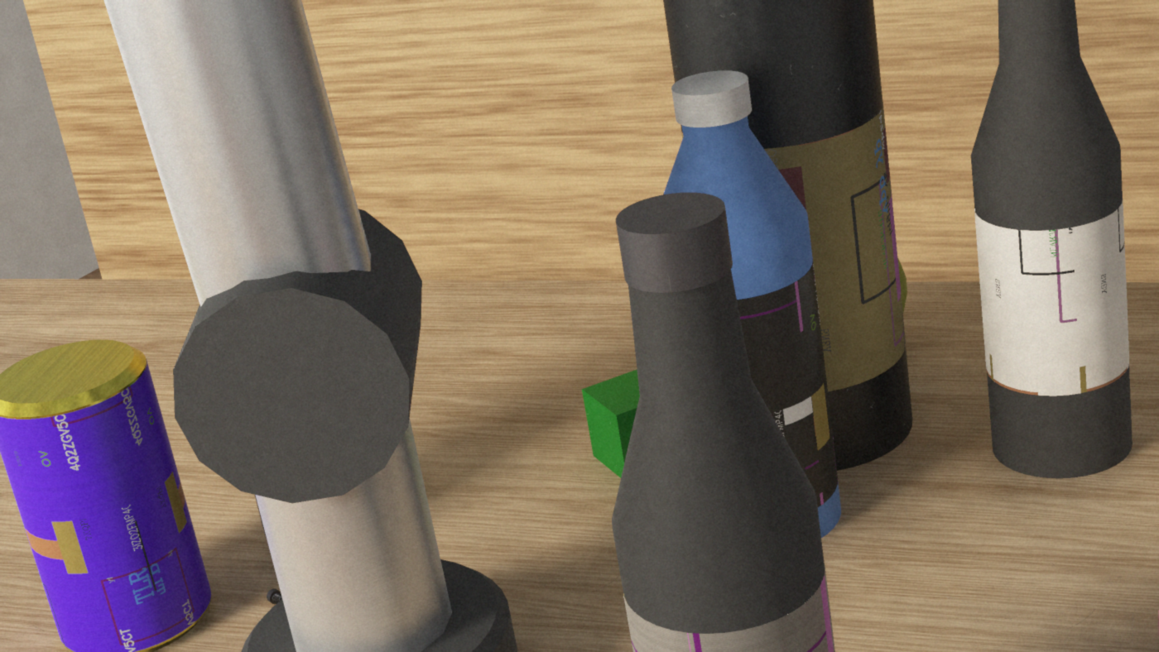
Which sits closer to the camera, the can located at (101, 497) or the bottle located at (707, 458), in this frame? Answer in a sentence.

It looks like the bottle is nearer.

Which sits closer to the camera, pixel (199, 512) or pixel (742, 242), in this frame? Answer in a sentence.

It looks like pixel (742, 242) is nearer.

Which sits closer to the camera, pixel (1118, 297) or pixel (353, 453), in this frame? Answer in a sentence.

It looks like pixel (353, 453) is nearer.

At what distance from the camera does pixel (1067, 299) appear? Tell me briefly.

Maybe 75.4cm.

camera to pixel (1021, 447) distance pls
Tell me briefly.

79.2cm, roughly.

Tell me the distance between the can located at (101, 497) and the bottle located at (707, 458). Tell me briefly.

About 32.7cm apart.

